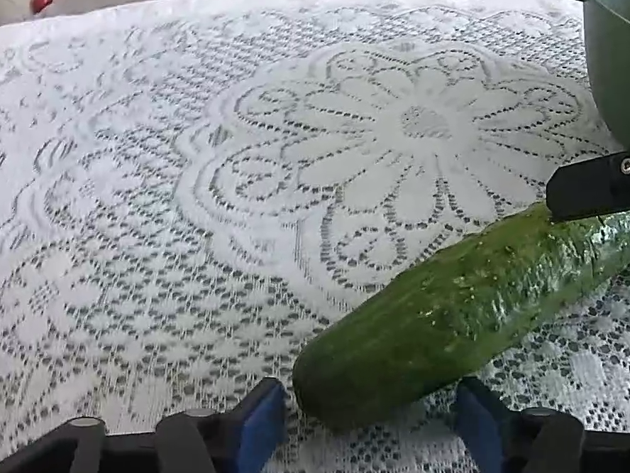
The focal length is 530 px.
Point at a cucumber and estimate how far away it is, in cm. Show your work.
Location: (471, 300)
Edge pixels: (440, 251), (500, 352)
Apparent size = √((500 − 440)² + (352 − 251)²) = 117 px
Real size ≈ 3.7 cm
Depth = focal length × real size / apparent size = 530 × 3.7 / 117 = 16.8 cm
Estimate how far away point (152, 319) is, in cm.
19.1
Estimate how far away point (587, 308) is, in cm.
19.7
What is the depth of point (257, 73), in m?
0.331
